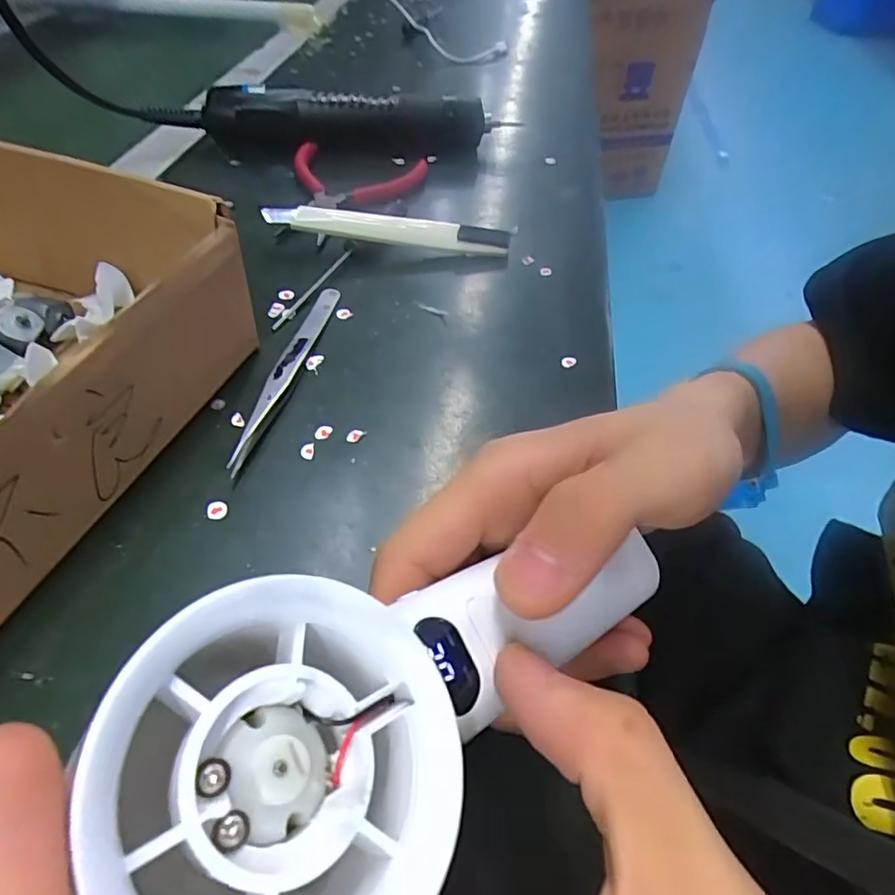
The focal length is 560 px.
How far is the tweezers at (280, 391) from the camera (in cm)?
26.3
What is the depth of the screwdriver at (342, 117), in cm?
42.0
